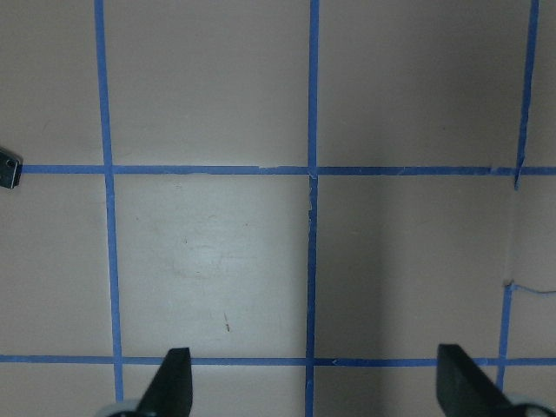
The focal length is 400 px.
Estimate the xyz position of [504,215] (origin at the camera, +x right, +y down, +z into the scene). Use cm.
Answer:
(26.8, 0.6, 48.1)

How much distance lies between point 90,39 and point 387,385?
1.796 ft

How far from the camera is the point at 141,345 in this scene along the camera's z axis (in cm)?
50.6

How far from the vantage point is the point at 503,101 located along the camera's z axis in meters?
0.462

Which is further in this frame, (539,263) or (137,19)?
(539,263)

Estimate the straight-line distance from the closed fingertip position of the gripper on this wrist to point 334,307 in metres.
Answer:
0.348

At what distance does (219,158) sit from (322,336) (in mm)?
254

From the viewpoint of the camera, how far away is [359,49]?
0.455 m

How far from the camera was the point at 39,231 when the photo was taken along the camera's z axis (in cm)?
48.6

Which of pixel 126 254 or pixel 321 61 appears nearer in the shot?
pixel 321 61

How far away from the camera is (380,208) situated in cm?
48.0

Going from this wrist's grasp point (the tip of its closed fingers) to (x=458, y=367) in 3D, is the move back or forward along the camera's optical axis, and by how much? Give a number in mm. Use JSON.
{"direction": "back", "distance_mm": 33}

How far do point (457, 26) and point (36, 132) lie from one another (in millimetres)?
496

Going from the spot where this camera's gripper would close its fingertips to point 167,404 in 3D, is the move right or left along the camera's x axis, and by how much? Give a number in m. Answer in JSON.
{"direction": "left", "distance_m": 0.045}

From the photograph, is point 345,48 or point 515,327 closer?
point 345,48

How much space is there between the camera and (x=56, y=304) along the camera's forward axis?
1.636 feet

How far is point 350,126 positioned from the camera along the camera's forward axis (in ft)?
1.533

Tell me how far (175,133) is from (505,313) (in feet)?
1.501

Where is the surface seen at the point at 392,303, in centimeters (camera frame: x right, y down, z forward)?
(13.8, 11.5, 49.7)

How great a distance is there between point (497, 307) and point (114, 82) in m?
0.532

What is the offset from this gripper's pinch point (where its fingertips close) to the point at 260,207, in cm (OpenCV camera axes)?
(-3.6, -6.1, 32.1)

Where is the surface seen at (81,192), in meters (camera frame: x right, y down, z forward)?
(-0.237, -0.021, 0.479)

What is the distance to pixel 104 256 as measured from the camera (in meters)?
0.490

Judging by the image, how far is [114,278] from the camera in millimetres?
494

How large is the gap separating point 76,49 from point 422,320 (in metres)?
0.520
